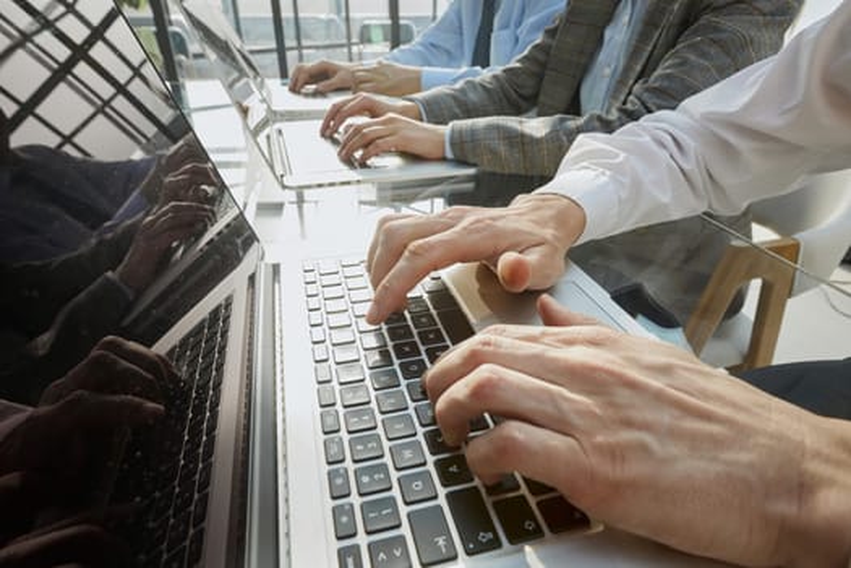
Q: If I'm looking through this camera, how far away is the shirt cuff located at column 589, row 200? No need to be exact.
A: 59 cm
Q: Which is nearer to the camera, would you say: pixel column 75, row 213 or pixel column 393, row 354?
A: pixel column 75, row 213
Q: In the actual world, pixel column 393, row 354 is how far from the shirt cuff located at column 589, row 200? No need to be exact.
A: 28 cm
Q: What distance is there between pixel column 300, row 299 and pixel column 739, row 341? No need to be exact.
A: 46 cm
